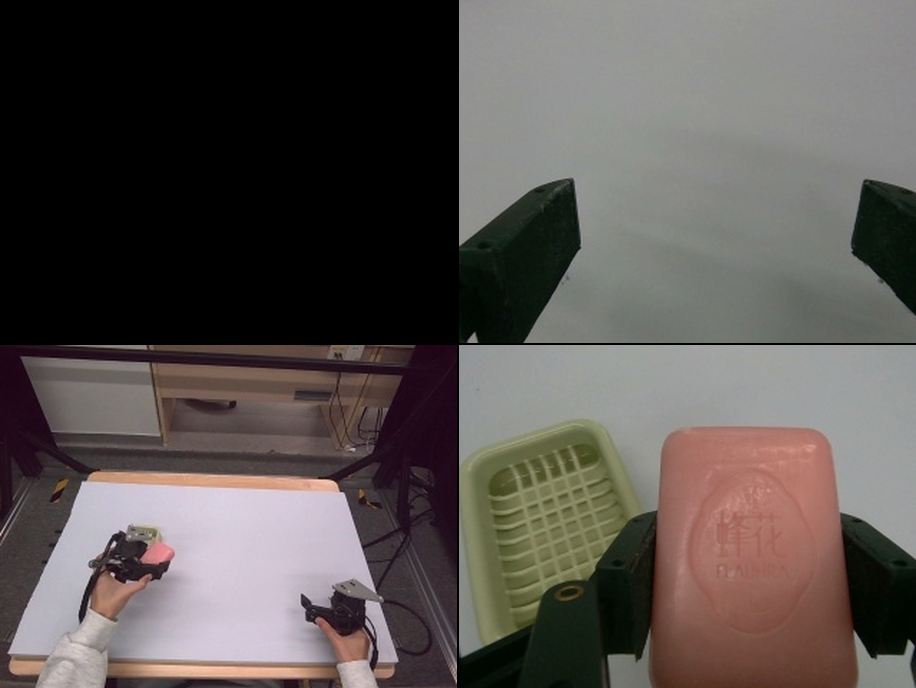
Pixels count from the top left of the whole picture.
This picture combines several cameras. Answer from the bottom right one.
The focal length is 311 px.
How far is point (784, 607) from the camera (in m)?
0.068
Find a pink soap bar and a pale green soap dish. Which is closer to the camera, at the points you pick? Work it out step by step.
Pink soap bar: at (752, 559), depth ≈ 7.0 cm
Pale green soap dish: at (544, 517), depth ≈ 17.7 cm
Comparison: 7.0 < 17.7
Closer: pink soap bar
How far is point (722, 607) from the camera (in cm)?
6.7
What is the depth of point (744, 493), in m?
0.074
